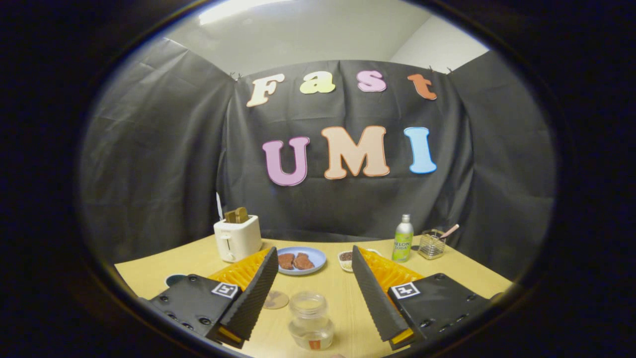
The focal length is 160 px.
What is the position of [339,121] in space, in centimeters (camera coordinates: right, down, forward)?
(9.4, -40.0, 81.6)

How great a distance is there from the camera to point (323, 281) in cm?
38.1

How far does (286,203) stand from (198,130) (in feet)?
2.62

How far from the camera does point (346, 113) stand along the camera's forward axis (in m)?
0.81

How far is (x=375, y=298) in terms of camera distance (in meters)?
0.07

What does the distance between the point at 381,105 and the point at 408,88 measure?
0.28 meters

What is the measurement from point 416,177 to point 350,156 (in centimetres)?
37.7

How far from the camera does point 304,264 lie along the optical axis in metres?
0.47

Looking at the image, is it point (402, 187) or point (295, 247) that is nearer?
point (295, 247)

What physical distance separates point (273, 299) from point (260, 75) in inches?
59.04

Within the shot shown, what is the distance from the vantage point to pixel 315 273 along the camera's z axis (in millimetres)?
429

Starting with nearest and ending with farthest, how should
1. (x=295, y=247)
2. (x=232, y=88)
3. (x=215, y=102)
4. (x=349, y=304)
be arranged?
(x=349, y=304)
(x=295, y=247)
(x=215, y=102)
(x=232, y=88)

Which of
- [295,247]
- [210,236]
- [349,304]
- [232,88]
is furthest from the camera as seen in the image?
[232,88]

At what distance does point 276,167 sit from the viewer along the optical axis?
2.954ft

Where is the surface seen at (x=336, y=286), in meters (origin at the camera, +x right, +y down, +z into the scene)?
(0.039, 0.311, 0.353)

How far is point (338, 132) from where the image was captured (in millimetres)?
814

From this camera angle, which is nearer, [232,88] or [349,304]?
[349,304]

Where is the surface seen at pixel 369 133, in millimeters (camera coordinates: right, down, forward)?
(249, -311, 785)

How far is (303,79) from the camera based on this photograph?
853 mm

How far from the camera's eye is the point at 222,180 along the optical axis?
0.96 m

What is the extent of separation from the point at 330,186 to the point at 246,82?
1148 millimetres

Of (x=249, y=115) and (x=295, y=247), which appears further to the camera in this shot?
(x=249, y=115)

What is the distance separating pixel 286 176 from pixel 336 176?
0.900 ft
